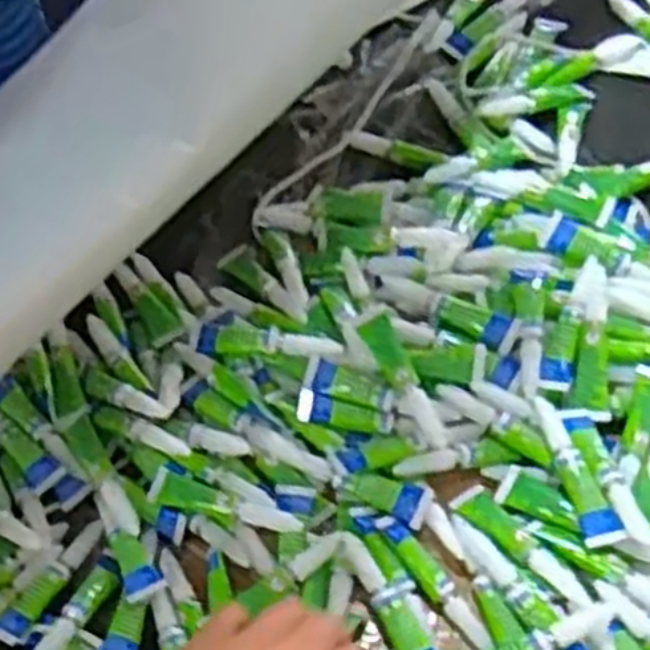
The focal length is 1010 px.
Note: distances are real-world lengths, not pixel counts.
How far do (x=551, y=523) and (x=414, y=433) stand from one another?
80 millimetres

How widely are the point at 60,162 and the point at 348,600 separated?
24.3 centimetres

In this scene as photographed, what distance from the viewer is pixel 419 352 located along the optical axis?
54.2 centimetres

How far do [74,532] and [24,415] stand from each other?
2.85 inches

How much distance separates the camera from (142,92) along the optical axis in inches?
18.03

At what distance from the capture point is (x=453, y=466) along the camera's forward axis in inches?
20.38

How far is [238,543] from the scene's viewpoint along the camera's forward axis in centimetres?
50.3

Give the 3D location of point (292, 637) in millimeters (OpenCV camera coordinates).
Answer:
(-13, 126, 396)

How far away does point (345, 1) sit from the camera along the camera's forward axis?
0.52 meters

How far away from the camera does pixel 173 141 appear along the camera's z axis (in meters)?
0.46

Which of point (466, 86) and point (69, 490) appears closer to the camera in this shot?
point (69, 490)

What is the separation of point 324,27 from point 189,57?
0.265 feet

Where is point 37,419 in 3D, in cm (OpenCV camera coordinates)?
(-15.7, 5.1, 53.7)

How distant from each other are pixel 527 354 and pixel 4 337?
0.27 metres

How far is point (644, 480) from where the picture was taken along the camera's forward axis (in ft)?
1.65

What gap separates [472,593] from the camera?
485 mm

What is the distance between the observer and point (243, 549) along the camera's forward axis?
1.644 feet

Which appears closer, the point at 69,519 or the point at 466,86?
the point at 69,519

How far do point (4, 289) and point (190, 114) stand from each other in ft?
0.39

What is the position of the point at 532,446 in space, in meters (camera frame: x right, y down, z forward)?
(0.103, 0.062, 0.519)
